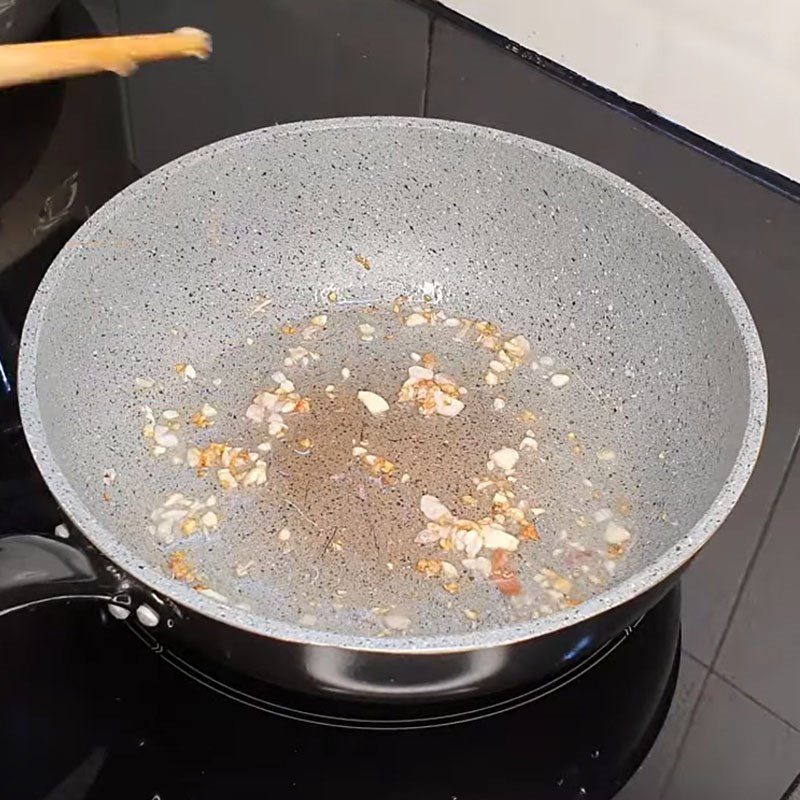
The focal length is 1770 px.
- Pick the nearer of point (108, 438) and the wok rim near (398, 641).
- The wok rim near (398, 641) is closer.
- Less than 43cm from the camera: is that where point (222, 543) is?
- No.
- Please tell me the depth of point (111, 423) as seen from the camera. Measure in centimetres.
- Approximately 80.0cm.
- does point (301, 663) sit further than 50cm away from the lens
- Yes.
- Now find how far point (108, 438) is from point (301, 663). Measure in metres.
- approx 0.202m
